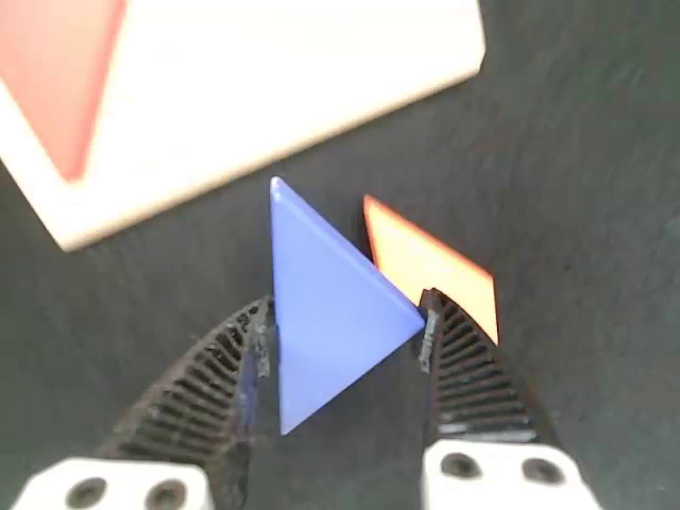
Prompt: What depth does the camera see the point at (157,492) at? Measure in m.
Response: 0.071 meters

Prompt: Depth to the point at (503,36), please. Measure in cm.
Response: 13.2 centimeters

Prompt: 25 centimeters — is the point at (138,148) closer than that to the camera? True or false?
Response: True

